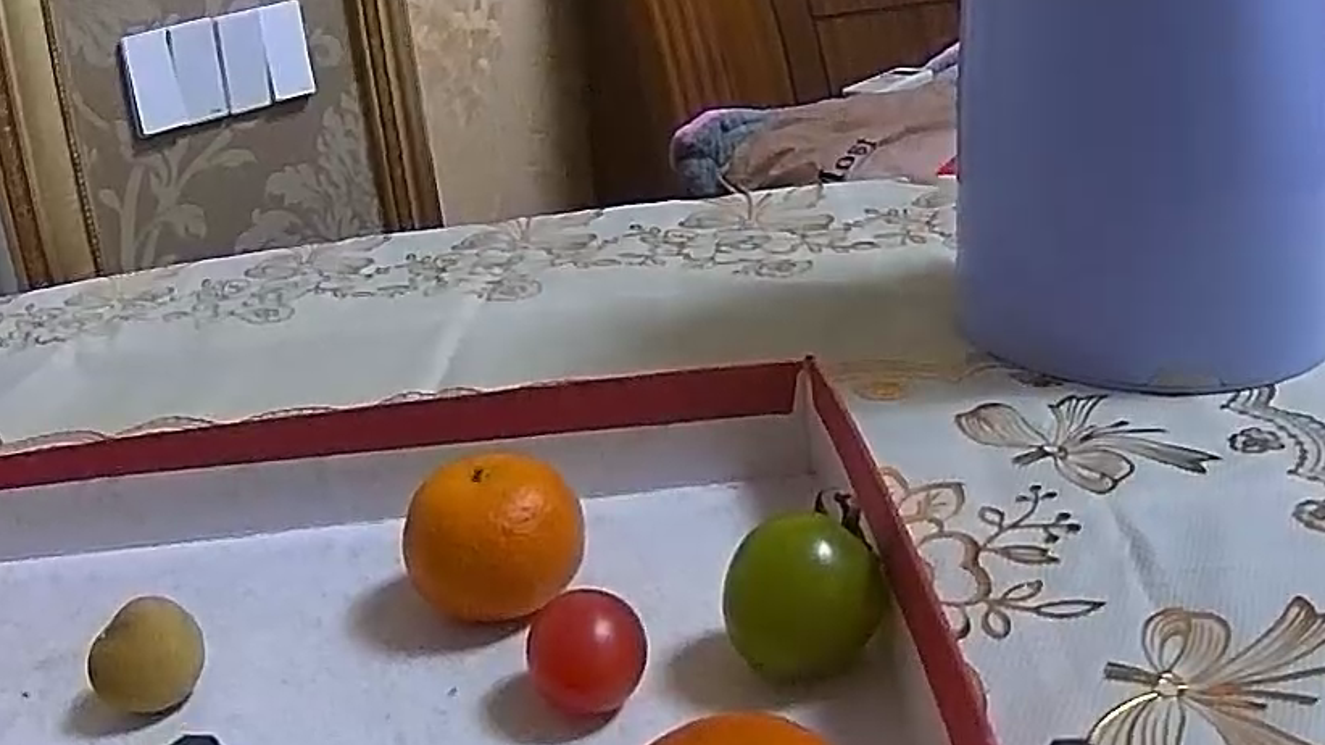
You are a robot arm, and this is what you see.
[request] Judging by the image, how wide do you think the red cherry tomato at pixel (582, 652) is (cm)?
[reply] 2.5 cm
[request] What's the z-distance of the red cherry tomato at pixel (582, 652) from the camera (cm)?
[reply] 24.2 cm
